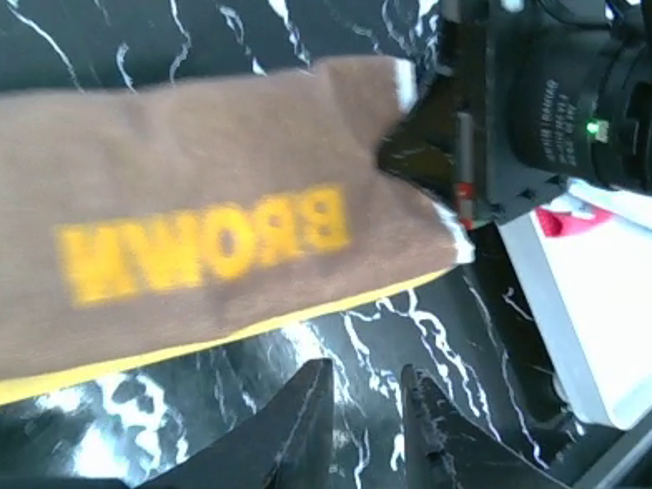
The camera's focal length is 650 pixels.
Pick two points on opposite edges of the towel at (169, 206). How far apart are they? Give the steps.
Real size ≈ 12.9 cm
Endpoints: (147, 91), (197, 350)
Size in pixels = √((197 − 147)² + (350 − 91)²) = 264 px
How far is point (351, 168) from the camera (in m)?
0.34
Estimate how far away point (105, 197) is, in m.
0.29
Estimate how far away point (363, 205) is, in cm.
33.8
